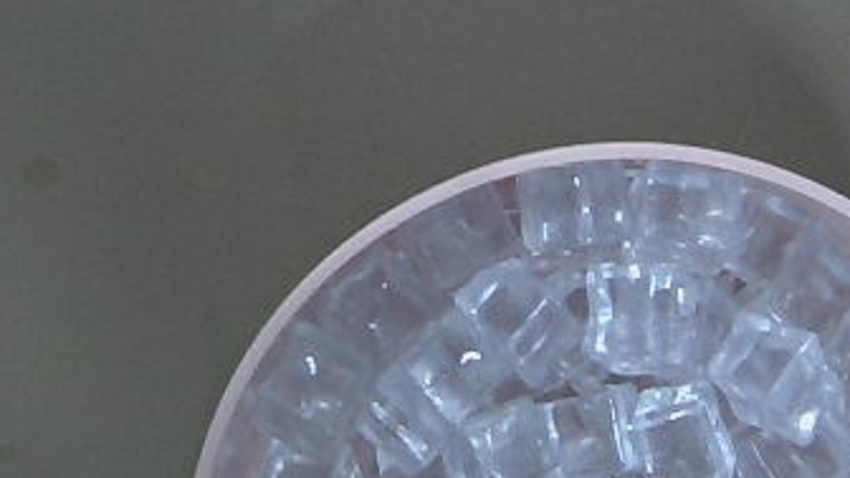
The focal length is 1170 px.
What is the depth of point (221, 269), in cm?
35.6
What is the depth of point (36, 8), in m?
0.350
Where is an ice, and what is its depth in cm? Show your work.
Pixel: (772, 373)
Opposite edges: (721, 349), (832, 404)
Apparent size = √((832 - 721)² + (404 - 349)²) = 124 px
Real size ≈ 2.9 cm
Distance from the camera = focal length · real size / apparent size = 1170 · 2.9 / 124 = 27.4 cm
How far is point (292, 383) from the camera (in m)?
0.282
